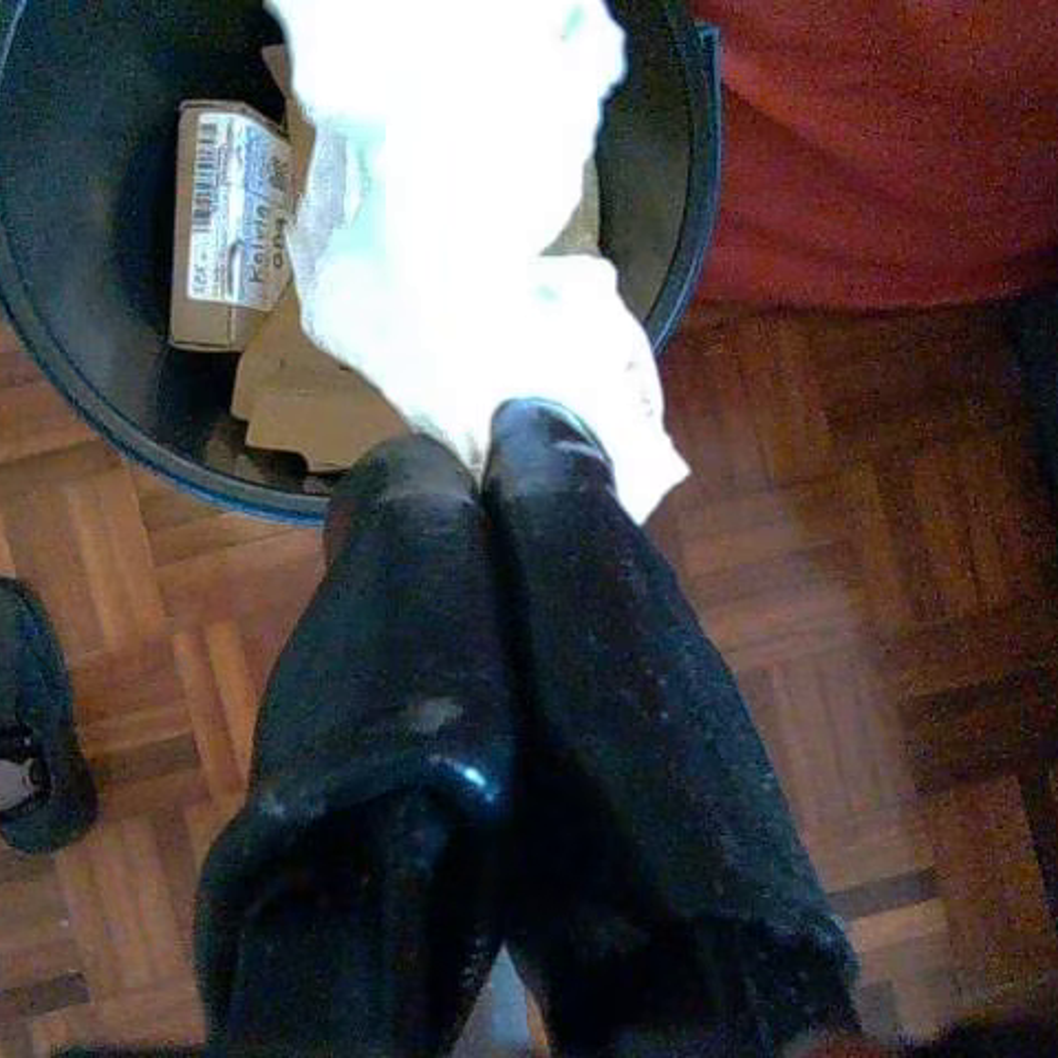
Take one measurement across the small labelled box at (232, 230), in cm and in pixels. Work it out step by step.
True size: about 13.1 cm
Edges: (227, 352), (238, 101)
Apparent size = sqrt((238 - 227)^2 + (352 - 101)^2) = 251 px
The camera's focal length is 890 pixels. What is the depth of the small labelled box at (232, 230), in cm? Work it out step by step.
Distance from the camera = focal length * true size / apparent size = 890 * 13.1 / 251 = 46.5 cm
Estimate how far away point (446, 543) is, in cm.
6.4
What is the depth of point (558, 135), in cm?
10.7
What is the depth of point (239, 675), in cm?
63.3
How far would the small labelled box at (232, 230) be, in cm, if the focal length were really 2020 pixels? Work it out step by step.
Distance from the camera = focal length * true size / apparent size = 2020 * 13.1 / 251 = 105.4 cm
